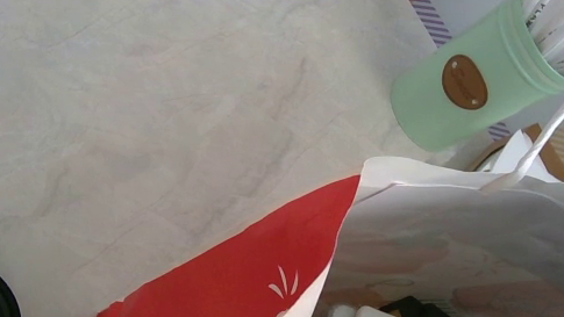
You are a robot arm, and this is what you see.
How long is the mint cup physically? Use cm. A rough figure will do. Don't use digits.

Fifteen centimetres

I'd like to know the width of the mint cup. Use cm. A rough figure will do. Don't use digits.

Ten centimetres

